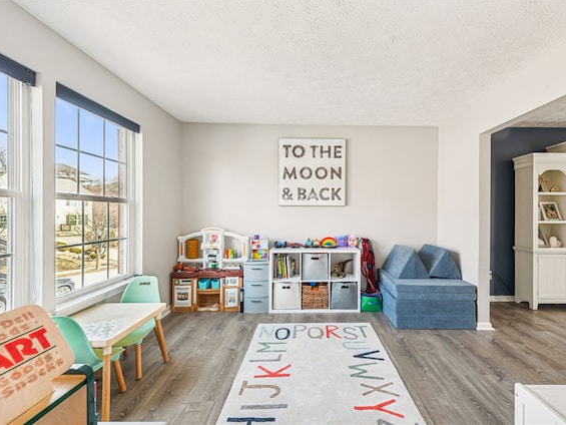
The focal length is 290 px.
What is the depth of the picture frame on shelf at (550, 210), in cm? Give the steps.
Edges: (539, 212), (560, 212)
True size: about 30.6 cm
Size in the image = 560 - 539 = 21 px
Depth = focal length * true size / size in the image = 290 * 30.6 / 21 = 422.6 cm
